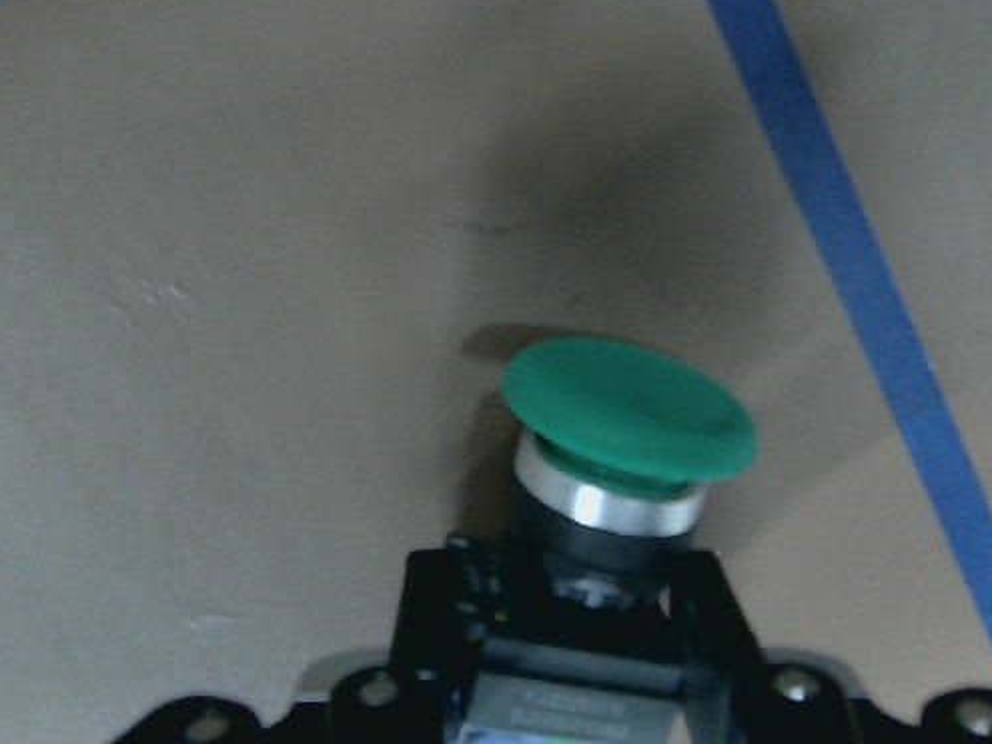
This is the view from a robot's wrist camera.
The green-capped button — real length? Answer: around 4.0 centimetres
